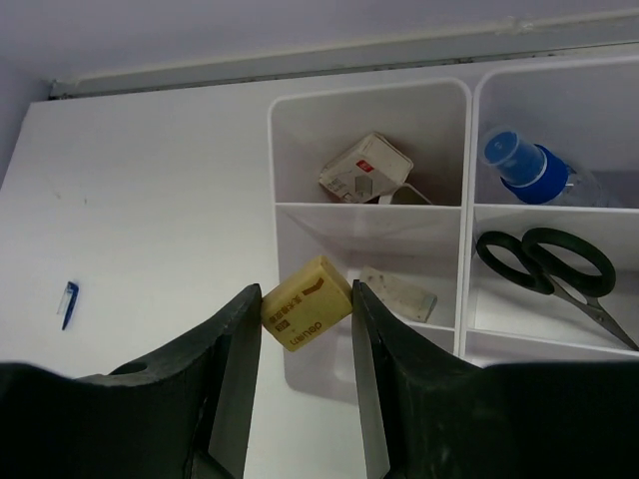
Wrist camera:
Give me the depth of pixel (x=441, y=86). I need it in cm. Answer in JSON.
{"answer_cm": 16.0}
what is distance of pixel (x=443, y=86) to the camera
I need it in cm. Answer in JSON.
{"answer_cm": 16.0}
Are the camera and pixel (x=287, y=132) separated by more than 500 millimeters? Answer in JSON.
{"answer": false}
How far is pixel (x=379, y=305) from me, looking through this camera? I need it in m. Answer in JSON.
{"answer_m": 0.117}
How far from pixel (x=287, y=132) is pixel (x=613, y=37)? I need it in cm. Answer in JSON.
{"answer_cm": 25.2}
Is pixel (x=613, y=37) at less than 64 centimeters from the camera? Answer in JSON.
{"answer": true}
